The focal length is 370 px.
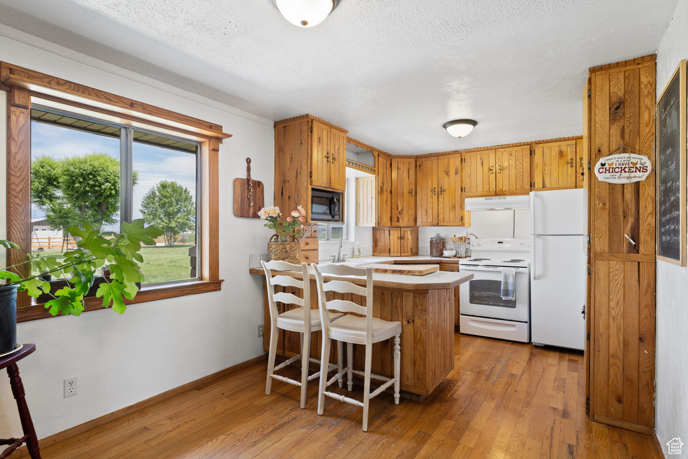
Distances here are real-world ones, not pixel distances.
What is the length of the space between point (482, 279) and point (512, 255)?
701 millimetres

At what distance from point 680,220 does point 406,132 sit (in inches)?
103

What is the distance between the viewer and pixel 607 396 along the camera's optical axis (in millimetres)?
2291

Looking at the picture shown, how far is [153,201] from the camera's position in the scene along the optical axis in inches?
109

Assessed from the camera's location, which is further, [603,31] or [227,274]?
[227,274]

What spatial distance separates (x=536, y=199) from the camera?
384 cm

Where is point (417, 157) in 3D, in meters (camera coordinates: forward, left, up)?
(5.13, -1.01, 0.99)

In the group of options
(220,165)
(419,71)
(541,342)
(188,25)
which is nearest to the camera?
(188,25)

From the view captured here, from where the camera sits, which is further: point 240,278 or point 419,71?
point 240,278

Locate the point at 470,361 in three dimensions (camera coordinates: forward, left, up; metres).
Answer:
(3.44, -1.17, -1.22)

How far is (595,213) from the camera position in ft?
7.70

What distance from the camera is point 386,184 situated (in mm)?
5000

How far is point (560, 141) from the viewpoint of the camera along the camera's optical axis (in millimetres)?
4164

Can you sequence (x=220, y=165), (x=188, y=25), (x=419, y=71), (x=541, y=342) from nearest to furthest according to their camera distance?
1. (x=188, y=25)
2. (x=419, y=71)
3. (x=220, y=165)
4. (x=541, y=342)

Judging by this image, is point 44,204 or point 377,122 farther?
point 377,122

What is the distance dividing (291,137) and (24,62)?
6.37 ft

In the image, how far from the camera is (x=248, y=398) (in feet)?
8.82

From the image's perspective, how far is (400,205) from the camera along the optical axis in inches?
202

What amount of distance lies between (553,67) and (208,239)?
9.04 feet

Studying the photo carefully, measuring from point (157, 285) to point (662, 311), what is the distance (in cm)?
318

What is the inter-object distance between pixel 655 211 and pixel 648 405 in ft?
3.72

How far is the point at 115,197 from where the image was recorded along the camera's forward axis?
8.26ft

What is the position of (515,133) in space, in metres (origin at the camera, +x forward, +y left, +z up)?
(3.95, -1.82, 1.02)
